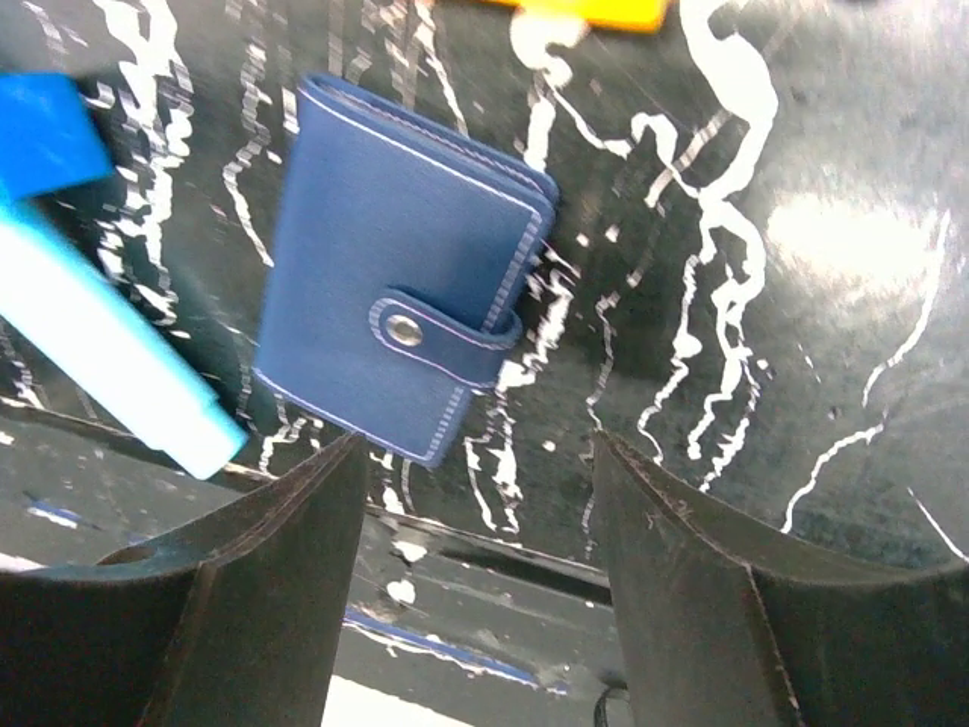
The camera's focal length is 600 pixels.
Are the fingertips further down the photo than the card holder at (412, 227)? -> Yes.
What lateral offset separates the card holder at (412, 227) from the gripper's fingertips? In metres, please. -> Left: 0.019 m.
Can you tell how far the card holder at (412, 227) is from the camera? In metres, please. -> Around 0.163 m.
